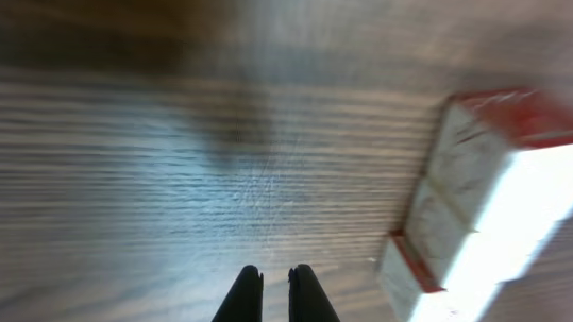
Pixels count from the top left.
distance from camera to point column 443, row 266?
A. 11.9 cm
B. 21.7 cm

A. 11.9 cm

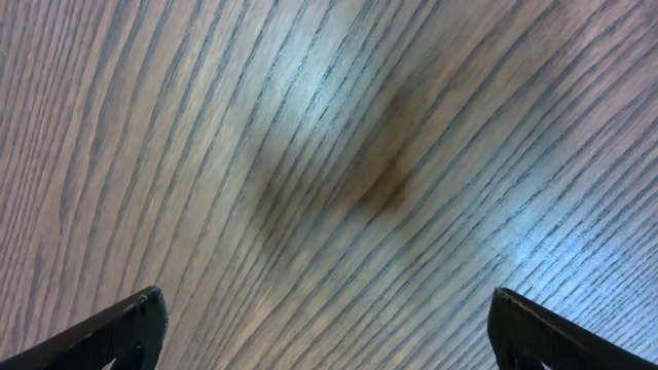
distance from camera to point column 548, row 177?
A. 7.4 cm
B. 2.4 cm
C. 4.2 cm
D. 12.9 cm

D. 12.9 cm

